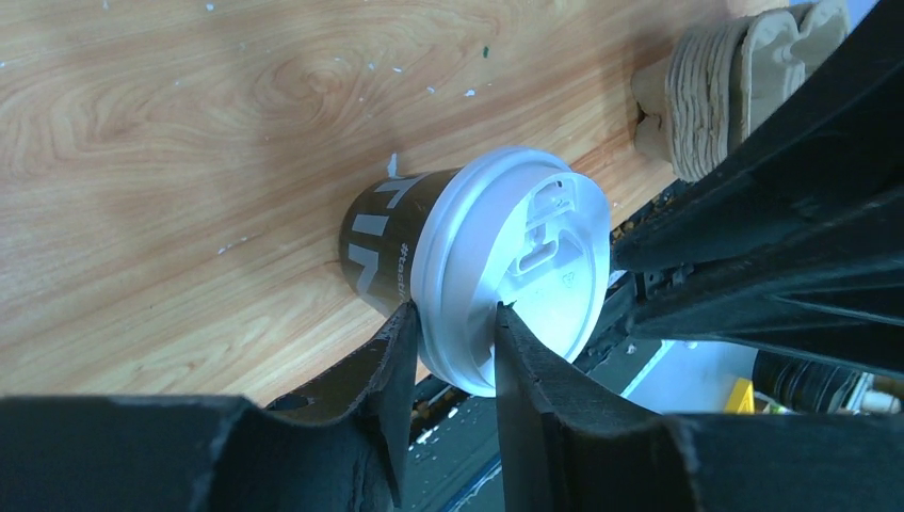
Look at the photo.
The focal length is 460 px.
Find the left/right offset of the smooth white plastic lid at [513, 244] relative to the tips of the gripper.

1.7 centimeters right.

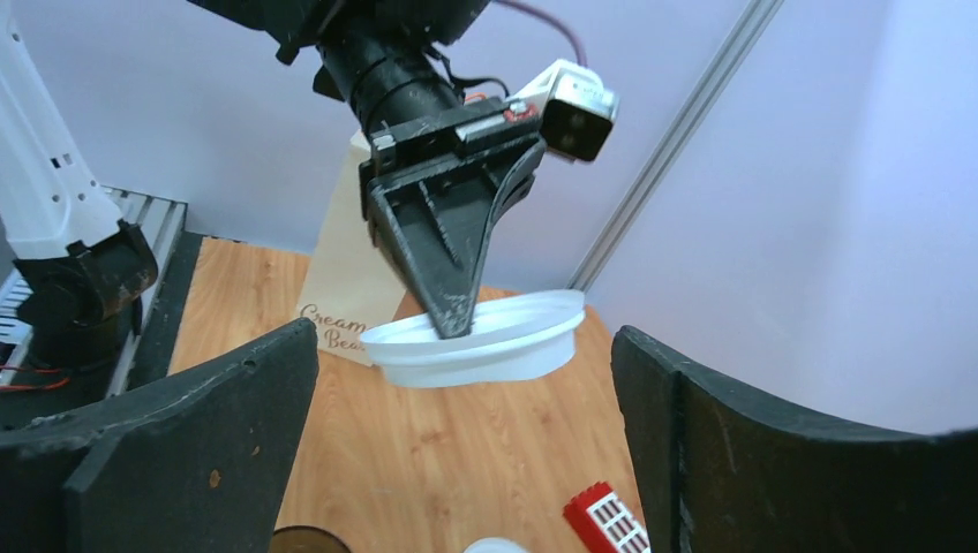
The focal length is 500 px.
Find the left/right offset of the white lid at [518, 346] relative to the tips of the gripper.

1.7 centimeters right.

